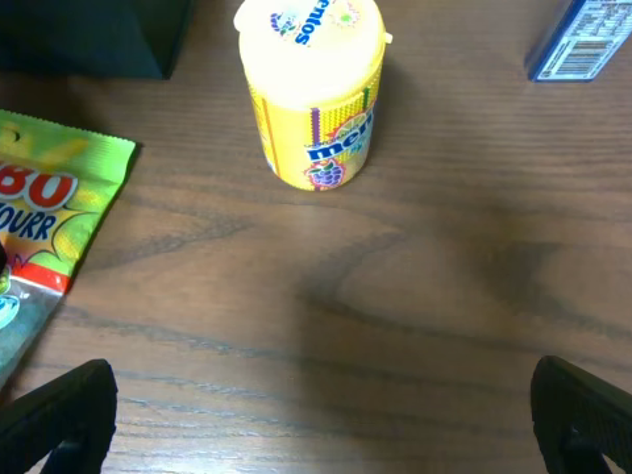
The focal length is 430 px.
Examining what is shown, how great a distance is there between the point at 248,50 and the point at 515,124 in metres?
0.164

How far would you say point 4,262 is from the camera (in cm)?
19.8

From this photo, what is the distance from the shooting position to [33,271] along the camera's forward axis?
209 millimetres

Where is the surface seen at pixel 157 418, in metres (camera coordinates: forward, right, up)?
(0.191, -0.071, -0.081)

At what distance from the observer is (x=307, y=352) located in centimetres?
20.0

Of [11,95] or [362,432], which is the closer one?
[362,432]

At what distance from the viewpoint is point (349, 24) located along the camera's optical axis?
152 millimetres

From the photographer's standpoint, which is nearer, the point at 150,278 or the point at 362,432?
the point at 362,432

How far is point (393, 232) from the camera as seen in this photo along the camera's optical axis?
22.1cm

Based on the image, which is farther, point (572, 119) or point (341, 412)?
point (572, 119)

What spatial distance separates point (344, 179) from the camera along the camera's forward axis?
0.224 metres

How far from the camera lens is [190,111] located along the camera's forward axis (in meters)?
0.254

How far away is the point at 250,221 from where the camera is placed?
225 millimetres

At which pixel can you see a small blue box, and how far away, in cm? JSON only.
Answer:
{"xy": [590, 33], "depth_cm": 21.8}

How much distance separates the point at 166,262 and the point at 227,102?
104 millimetres

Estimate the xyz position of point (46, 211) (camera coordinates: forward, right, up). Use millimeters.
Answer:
(221, -141, 13)

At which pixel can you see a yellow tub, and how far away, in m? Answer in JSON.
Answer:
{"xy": [314, 92], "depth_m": 0.156}

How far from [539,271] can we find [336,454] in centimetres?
13.0

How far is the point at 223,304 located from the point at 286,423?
0.062m
